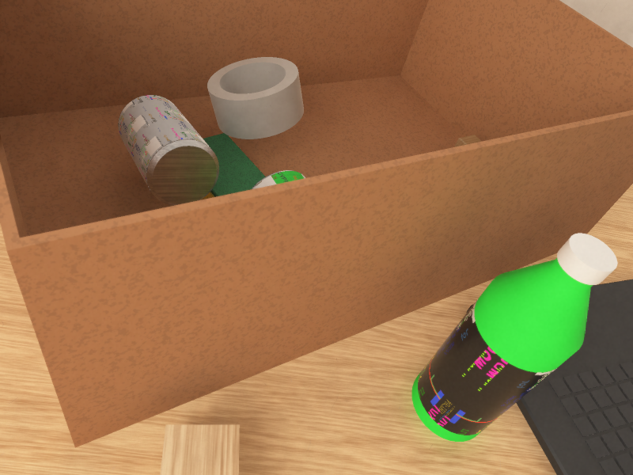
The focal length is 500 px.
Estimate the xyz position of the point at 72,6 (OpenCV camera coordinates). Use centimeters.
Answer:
(-25.2, -23.8, 51.7)

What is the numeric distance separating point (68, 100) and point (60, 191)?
0.462 feet

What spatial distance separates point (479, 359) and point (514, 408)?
146mm

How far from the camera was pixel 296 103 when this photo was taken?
56.4 centimetres

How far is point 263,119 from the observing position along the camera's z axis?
0.547 m

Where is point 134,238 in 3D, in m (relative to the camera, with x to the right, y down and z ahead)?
(-0.085, 0.001, 0.234)

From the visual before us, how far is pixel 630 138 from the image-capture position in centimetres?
46.1

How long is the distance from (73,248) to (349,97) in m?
0.601

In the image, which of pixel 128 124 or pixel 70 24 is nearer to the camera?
pixel 128 124

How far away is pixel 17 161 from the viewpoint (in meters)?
0.526

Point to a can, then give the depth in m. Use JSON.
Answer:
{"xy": [168, 150], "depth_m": 0.427}

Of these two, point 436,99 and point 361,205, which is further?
point 436,99

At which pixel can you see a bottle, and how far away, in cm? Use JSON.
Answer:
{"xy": [510, 340], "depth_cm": 32.7}

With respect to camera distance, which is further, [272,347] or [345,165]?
[345,165]

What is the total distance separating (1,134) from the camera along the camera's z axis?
1.794 ft

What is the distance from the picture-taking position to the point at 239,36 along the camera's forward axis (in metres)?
0.638

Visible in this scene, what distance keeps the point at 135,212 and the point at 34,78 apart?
0.197 m

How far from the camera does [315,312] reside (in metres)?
0.395

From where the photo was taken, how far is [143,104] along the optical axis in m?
0.491
